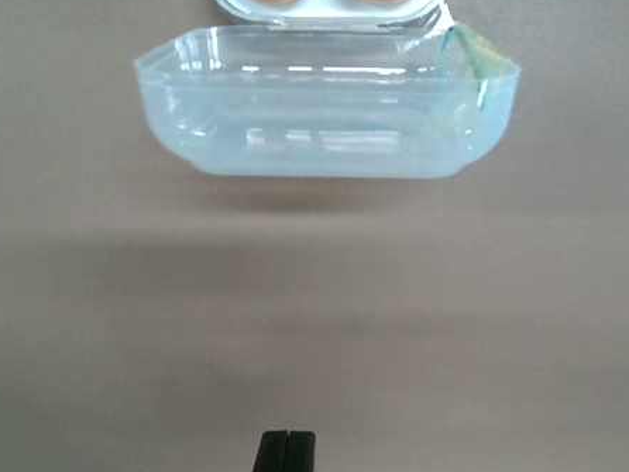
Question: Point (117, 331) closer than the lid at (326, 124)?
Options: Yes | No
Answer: No

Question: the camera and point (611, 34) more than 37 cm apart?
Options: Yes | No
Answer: No

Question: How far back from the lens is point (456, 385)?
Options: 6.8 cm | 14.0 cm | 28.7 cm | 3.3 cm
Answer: 28.7 cm

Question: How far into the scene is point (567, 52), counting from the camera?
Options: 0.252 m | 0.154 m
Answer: 0.252 m

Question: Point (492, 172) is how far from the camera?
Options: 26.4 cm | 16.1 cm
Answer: 26.4 cm

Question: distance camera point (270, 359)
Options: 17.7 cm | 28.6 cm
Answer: 28.6 cm

